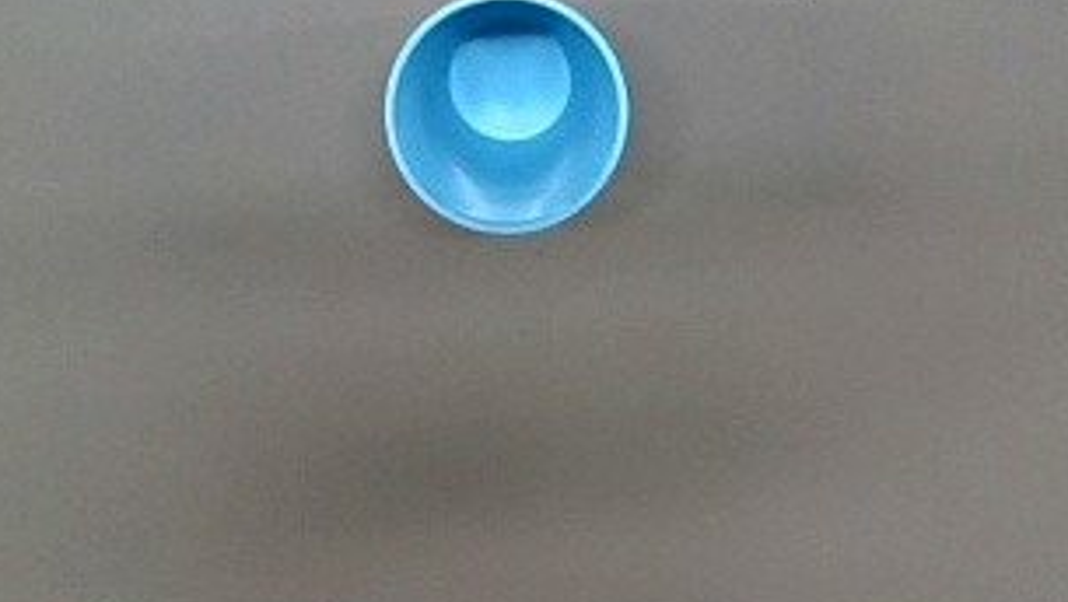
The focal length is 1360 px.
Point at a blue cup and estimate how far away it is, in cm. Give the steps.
Pixel: (509, 103)
Endpoints: (386, 112), (628, 112)
Size in the image = 628 - 386 = 242 px
Physical size ~ 8.9 cm
Depth = focal length * physical size / size in the image = 1360 * 8.9 / 242 = 50.0 cm
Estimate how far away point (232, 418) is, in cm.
56.3
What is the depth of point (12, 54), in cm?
51.5
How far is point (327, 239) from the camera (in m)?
0.55
